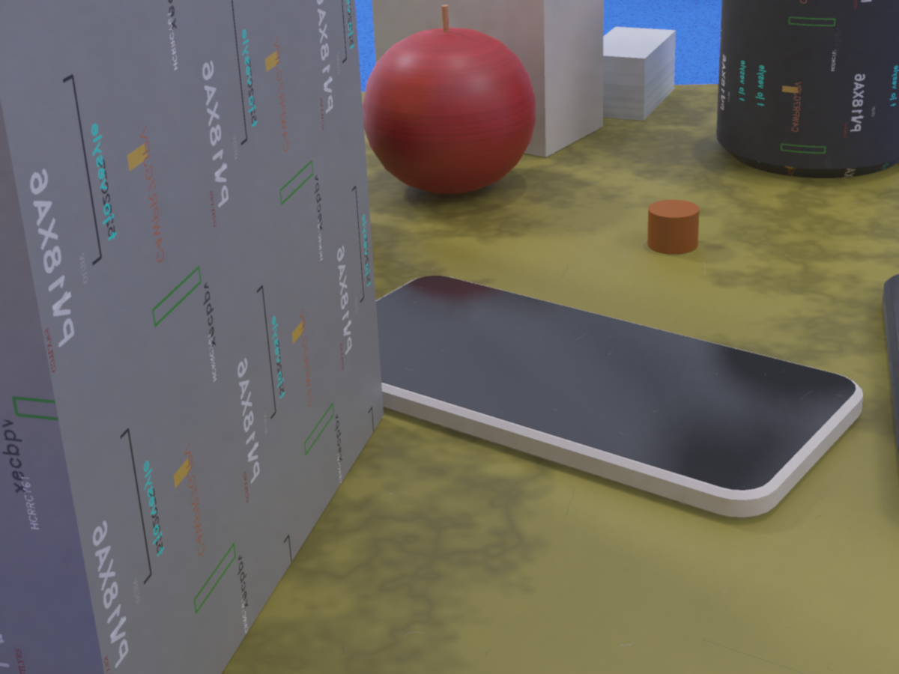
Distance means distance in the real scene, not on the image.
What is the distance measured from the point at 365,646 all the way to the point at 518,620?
0.114 feet

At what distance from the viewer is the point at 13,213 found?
8.65 inches

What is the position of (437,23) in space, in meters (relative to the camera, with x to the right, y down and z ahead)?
(-0.005, -0.136, 0.620)

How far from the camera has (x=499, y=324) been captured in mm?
446

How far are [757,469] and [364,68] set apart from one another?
1.516 feet

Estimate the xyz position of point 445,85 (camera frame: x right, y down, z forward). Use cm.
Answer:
(-0.2, -9.5, 53.9)

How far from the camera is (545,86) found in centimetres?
60.0

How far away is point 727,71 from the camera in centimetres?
58.5

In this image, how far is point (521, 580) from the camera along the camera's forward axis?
0.34 m

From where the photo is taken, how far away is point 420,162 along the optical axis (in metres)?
0.55

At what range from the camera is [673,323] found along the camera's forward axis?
1.513ft

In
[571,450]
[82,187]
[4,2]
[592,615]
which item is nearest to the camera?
[4,2]

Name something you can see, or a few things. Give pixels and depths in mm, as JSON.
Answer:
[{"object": "cap", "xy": [673, 227], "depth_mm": 508}, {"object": "block", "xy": [637, 71], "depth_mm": 649}]

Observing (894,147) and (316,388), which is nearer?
(316,388)

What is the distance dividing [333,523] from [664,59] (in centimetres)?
38.5

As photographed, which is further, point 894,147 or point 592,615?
point 894,147

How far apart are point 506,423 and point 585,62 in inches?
10.90

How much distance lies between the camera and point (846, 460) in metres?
0.38
